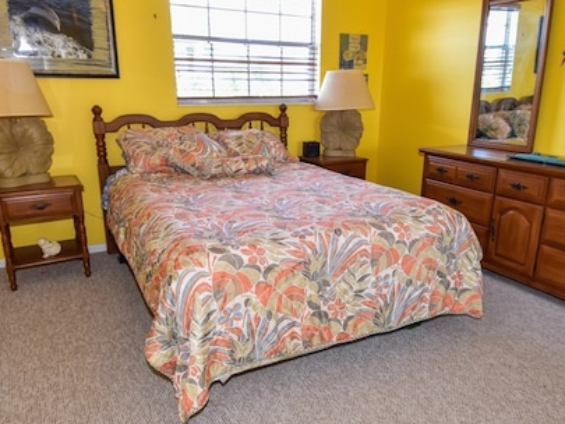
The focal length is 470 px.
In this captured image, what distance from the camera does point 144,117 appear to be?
11.9 ft

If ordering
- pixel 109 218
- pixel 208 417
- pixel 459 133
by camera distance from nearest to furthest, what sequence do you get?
pixel 208 417 < pixel 109 218 < pixel 459 133

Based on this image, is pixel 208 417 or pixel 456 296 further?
pixel 456 296

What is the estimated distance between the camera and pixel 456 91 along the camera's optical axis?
382cm

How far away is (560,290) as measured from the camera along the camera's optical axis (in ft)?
9.10

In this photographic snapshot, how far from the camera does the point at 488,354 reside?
2.31m

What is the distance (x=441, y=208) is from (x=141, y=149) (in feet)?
6.56

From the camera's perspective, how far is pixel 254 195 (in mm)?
2643

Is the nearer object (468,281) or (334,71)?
(468,281)

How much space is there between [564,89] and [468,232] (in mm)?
1416

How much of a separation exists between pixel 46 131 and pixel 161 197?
118cm

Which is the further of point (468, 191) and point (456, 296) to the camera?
point (468, 191)

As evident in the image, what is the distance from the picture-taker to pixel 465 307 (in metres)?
2.43

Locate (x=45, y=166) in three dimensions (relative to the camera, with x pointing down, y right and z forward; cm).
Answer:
(-30, -160, 323)

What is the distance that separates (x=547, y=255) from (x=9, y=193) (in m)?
3.30

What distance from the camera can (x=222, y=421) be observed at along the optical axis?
1870 millimetres

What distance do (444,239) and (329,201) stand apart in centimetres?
61

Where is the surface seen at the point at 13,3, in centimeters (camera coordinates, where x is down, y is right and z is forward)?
(-136, -175, 315)

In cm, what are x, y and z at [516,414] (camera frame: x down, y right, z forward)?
(82, 95, 188)

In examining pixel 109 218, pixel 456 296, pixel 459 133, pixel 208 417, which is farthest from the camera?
pixel 459 133

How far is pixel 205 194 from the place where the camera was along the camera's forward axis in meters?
2.68

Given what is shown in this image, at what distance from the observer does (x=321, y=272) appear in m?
2.03

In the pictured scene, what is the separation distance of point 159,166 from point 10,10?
139cm
